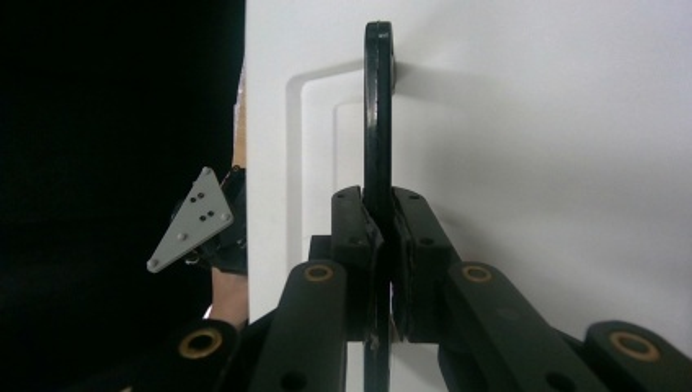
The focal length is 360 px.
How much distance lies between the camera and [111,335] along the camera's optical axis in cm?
104.7

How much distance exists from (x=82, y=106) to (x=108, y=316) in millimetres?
592

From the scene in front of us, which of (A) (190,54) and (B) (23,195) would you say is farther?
(A) (190,54)

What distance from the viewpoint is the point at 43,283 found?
89.1 centimetres

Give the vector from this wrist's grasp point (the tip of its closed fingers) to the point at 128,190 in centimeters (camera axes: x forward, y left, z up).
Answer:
(87.7, 61.7, 2.7)

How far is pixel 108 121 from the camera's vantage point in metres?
0.926

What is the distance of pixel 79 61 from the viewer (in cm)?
86.0

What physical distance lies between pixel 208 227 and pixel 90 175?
86.1 centimetres

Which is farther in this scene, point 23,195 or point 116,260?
point 116,260

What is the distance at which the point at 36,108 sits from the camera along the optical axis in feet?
2.693

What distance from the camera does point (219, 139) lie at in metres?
1.145

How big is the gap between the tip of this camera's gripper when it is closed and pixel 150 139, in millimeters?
1066

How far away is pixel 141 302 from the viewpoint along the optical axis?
1.081m

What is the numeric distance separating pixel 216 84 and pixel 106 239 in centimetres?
54.9

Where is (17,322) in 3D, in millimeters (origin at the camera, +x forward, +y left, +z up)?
(867, 805, -309)

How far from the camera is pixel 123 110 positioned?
3.094 ft

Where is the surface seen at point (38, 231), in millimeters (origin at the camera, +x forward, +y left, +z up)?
(863, 752, -84)

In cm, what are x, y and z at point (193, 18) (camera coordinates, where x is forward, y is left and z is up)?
(100.5, 43.1, 50.9)

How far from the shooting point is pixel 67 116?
863mm

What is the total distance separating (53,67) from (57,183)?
277mm

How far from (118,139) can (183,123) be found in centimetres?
18.0

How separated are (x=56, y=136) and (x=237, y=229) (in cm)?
84.2

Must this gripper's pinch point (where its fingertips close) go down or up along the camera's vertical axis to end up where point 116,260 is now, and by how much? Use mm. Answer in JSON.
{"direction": "down", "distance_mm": 174}
